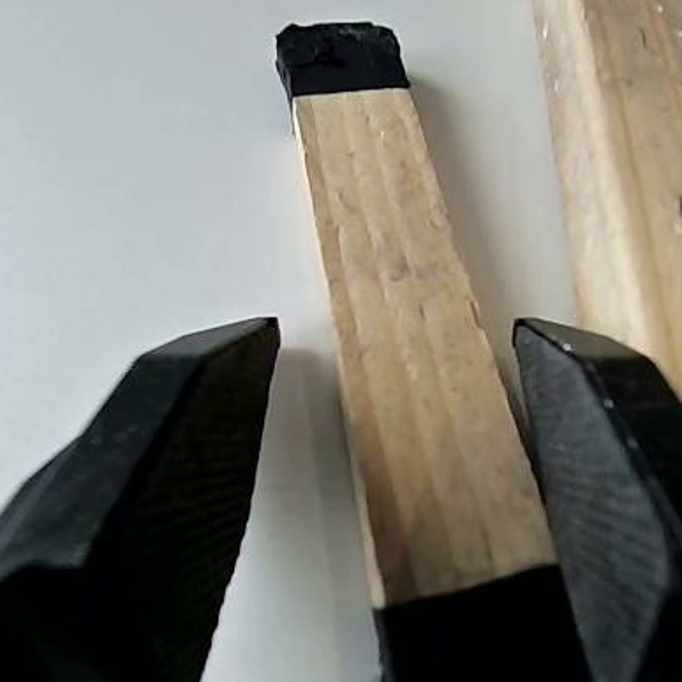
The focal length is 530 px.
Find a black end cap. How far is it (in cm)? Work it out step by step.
Pixel: (321, 57)
Opposite edges: (276, 64), (399, 51)
Span in pixels = √((399 - 276)² + (64 - 51)²) = 124 px
Real span ≈ 2.8 cm
Depth = focal length · real span / span in pixels = 530 · 2.8 / 124 = 12.0 cm
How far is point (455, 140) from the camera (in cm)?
12.7
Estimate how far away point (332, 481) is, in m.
0.089
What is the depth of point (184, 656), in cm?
6.3
